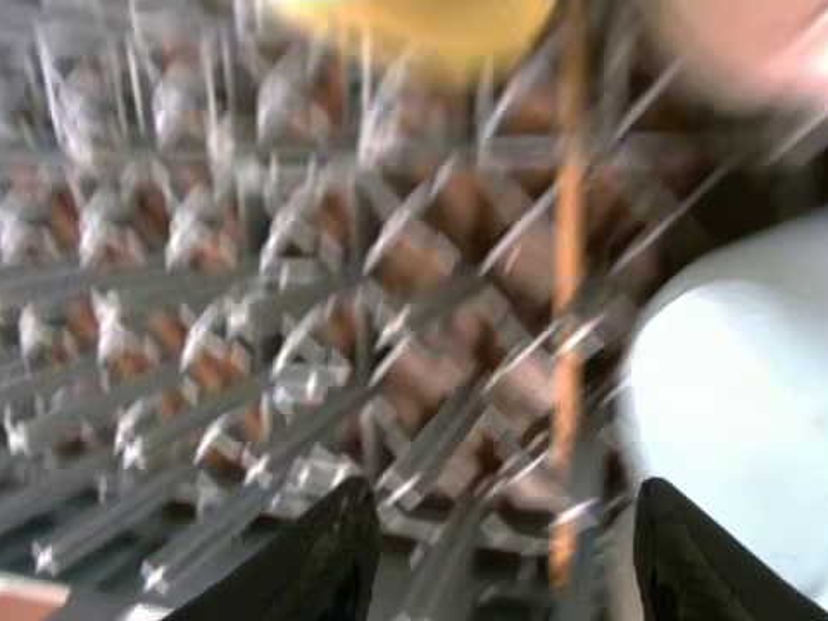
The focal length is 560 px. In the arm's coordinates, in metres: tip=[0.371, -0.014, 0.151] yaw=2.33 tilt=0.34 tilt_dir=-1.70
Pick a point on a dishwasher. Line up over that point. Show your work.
Dishwasher: pixel (147, 345)
Spot straight below the gripper: (571, 328)
Gap right in the image ≈ -0.221 m
Gap up in the image ≈ -0.024 m
Image right, in the arm's axes = (cos(yaw), sin(yaw)) = (cos(2.33), sin(2.33)) = (-0.688, 0.725)
Image up, in the arm's axes = (-sin(yaw), cos(yaw)) = (-0.725, -0.688)
Move = gap right × image right + gap up × image up = -0.221 × (-0.688, 0.725) + (-0.024) × (-0.725, -0.688) = (0.169, -0.144) m
New position = tip + move = (0.371, -0.014) + (0.169, -0.144) = (0.540, -0.158) m
Distance to move = √(0.169² + (-0.144)²) = 0.222 m
Lined up to begin with (within 0.02 m)? 0.222 ≥ 0.02, so no
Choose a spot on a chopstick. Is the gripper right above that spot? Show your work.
Chopstick: pixel (568, 259)
Spot straight below the gripper: (571, 328)
Gap right in the image ≈ -0.001 m
Gap up in the image ≈ 0.029 m
Image right, in the arm's axes = (cos(yaw), sin(yaw)) = (cos(2.33), sin(2.33)) = (-0.688, 0.725)
Image up, in the arm's axes = (-sin(yaw), cos(yaw)) = (-0.725, -0.688)
Move = gap right × image right + gap up × image up = -0.001 × (-0.688, 0.725) + 0.029 × (-0.725, -0.688) = (-0.020, -0.021) m
New position = tip + move = (0.371, -0.014) + (-0.020, -0.021) = (0.351, -0.035) m
Distance to move = √((-0.020)² + (-0.021)²) = 0.029 m
Lined up (within 0.02 m)? 0.029 ≥ 0.02, so no
